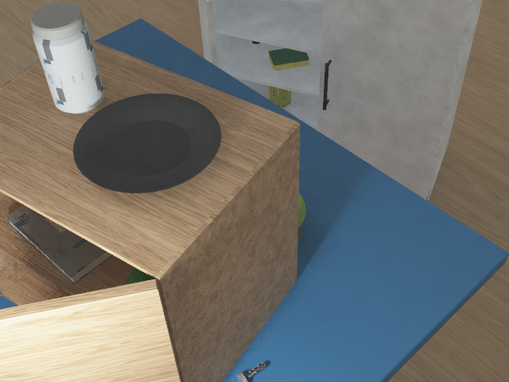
real distance the jar at (67, 57) to the plate at (147, 143):
13.1 centimetres
deeper of the bolt at (250, 373) and the jar at (67, 57):
the bolt
depth reading for the point at (94, 29):
286.0 centimetres
